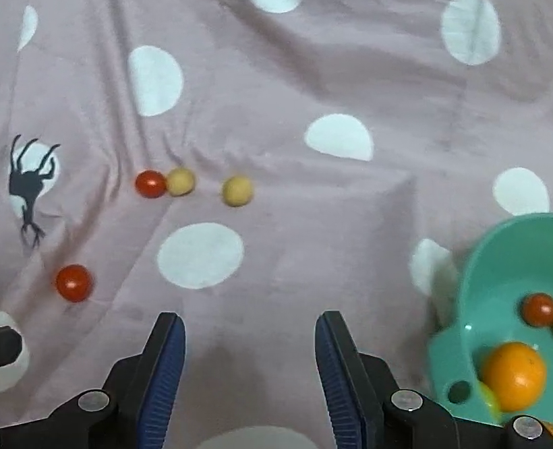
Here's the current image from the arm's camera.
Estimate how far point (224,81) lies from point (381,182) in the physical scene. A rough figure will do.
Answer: 18 centimeters
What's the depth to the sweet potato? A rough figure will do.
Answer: This image doesn't seem to have a sweet potato in it.
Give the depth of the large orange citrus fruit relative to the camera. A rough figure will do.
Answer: 21 centimeters
